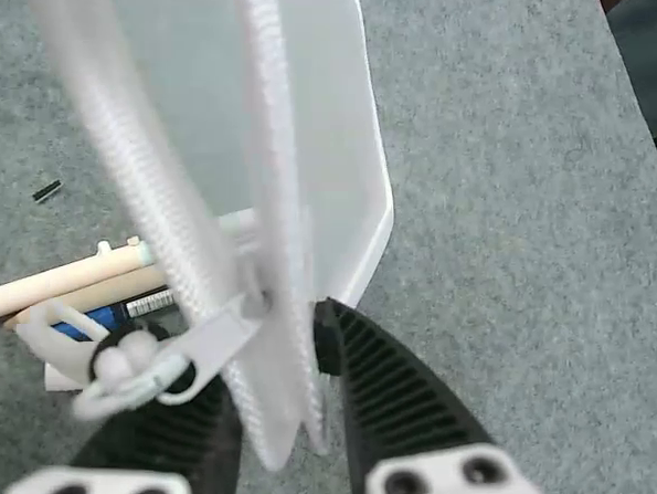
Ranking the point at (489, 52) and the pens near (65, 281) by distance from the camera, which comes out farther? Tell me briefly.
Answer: The point at (489, 52), it's more distant.
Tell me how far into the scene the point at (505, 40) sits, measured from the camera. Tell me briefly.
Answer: It's about 0.336 m away.
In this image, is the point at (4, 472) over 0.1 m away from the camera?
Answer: yes
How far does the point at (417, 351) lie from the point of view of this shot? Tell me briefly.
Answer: Roughly 0.286 m.
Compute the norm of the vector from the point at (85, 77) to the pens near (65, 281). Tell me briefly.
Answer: About 0.156 m apart.
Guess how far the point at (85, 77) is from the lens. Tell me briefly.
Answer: About 0.079 m from the camera.
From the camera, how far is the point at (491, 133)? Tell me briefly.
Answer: The camera is 0.324 m from the point at (491, 133).
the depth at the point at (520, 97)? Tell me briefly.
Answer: Close to 0.337 m.
